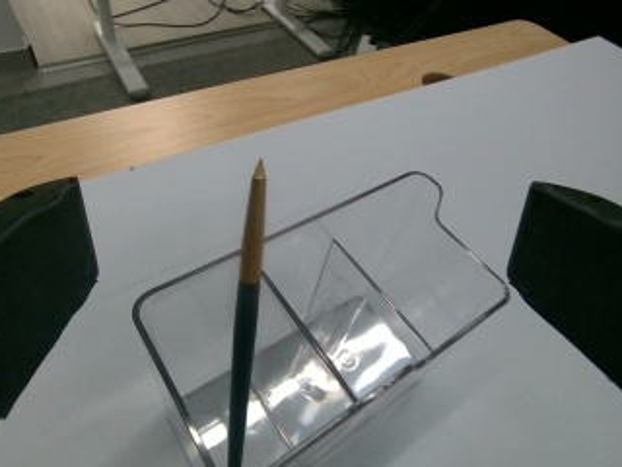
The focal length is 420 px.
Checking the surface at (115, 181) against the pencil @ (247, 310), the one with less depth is the pencil @ (247, 310).
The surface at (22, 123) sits 1.228 m from the camera.
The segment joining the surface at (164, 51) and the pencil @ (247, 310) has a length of 1.736 m.
